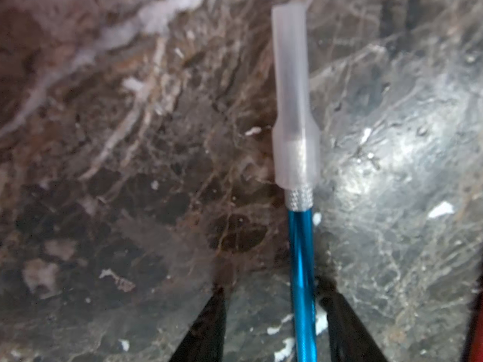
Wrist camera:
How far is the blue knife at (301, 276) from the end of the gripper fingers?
18 mm
